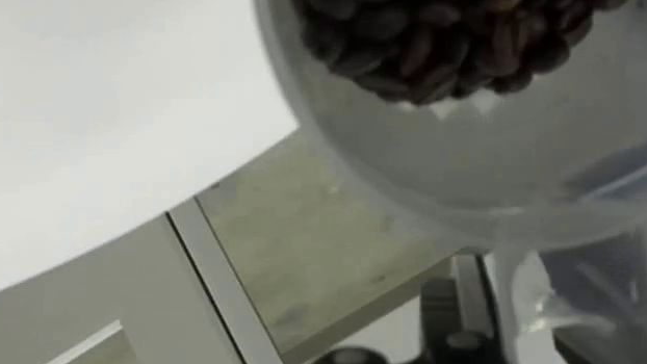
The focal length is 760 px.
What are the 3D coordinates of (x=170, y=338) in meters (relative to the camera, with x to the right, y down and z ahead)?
(-0.263, 0.271, 1.328)

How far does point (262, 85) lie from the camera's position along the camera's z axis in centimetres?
45.0

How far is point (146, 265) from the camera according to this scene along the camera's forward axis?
141.8 cm

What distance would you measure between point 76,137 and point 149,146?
0.154 ft

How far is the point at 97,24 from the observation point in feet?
1.167

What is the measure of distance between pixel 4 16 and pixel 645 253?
283 millimetres

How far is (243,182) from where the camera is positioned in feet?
5.629

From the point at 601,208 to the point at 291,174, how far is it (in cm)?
166.2

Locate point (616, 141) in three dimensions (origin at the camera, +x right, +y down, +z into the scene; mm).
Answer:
(50, -7, 128)

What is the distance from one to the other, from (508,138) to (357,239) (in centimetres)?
198.8

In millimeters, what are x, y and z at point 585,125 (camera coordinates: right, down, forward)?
(46, -10, 132)

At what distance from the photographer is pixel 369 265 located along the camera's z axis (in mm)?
2246

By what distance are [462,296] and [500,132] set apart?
0.032m

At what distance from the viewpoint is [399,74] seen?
4.78 inches

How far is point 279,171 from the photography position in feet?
5.740

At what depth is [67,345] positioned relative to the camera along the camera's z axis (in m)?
1.389

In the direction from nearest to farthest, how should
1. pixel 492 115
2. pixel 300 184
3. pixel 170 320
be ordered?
pixel 492 115 → pixel 170 320 → pixel 300 184

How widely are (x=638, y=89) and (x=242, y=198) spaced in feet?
5.380

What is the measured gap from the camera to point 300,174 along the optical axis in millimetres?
1798

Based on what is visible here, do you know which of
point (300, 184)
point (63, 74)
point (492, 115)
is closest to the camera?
point (492, 115)

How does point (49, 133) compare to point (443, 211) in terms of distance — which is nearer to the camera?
point (443, 211)

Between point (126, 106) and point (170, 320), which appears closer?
point (126, 106)

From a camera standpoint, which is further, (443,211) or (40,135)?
(40,135)
